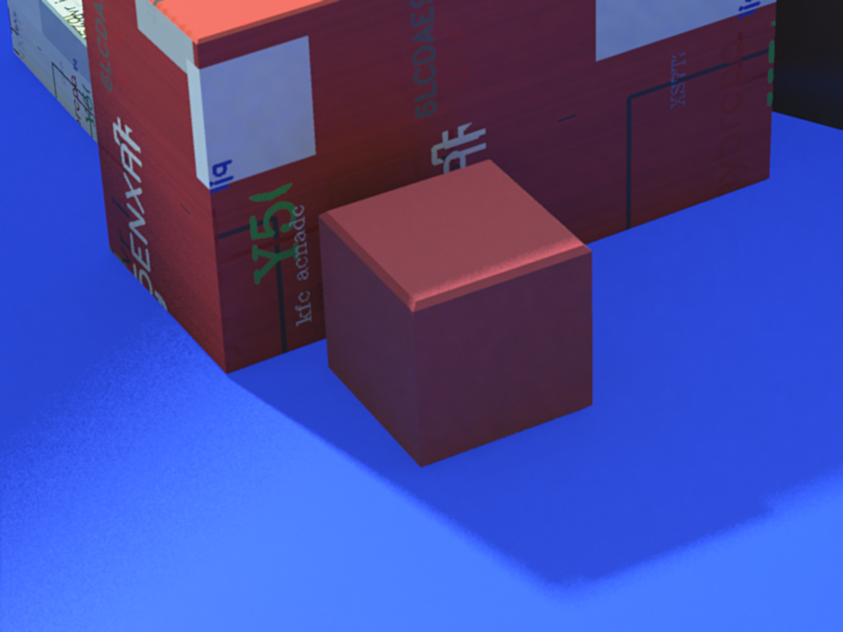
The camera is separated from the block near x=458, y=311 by 65.6cm.
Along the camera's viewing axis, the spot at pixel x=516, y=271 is 66.0cm out.
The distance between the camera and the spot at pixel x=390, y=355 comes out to 66.9cm.
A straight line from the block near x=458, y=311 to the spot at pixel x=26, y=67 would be 22.5cm long.
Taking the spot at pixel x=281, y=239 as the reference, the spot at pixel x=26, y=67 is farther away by 13.8cm.
